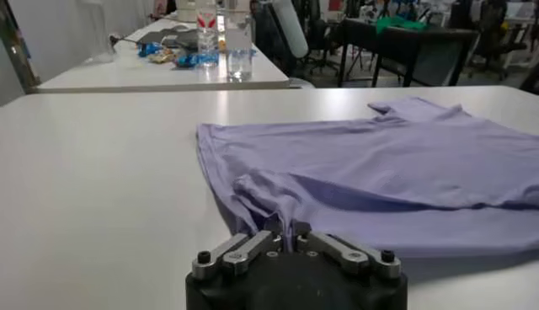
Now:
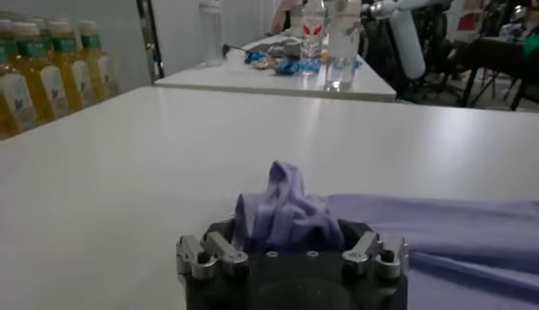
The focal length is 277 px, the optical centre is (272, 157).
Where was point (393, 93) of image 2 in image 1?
[287, 79]
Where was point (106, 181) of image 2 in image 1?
[37, 207]
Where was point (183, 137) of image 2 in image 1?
[103, 148]
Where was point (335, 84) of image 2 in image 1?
[237, 75]
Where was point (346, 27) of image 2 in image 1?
[239, 22]
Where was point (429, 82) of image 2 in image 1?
[313, 59]
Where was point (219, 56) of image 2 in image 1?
[108, 51]
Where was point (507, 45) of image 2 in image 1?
[365, 25]
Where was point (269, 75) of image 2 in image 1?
[169, 69]
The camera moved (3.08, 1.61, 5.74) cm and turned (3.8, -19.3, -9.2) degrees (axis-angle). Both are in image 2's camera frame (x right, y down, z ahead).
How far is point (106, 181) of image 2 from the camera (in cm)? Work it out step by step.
Match in image 1: (37, 207)
Lens distortion: small
Corrected for the turn = (37, 207) rotated by (-3.8, 19.3, 9.2) degrees = (159, 190)
Shift in x = 159 - 106 = 53 px
Pixels from centre = 159 - 272 = -113 px
Depth = (focal length · move right - pixels from centre · move ahead) / shift = (277 · 3.08 - (-113) · 5.74) / 53 = (853.16 - (-648.62)) / 53 = 1501.78 / 53 = 28.3 cm
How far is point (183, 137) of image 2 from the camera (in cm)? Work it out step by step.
Match in image 1: (103, 148)
Lens distortion: small
Corrected for the turn = (103, 148) rotated by (-3.8, 19.3, 9.2) degrees = (214, 150)
Shift in x = 214 - 183 = 31 px
Pixels from centre = 214 - 272 = -58 px
Depth = (focal length · move right - pixels from centre · move ahead) / shift = (277 · 3.08 - (-58) · 5.74) / 31 = (853.16 - (-332.92)) / 31 = 1186.08 / 31 = 38.3 cm
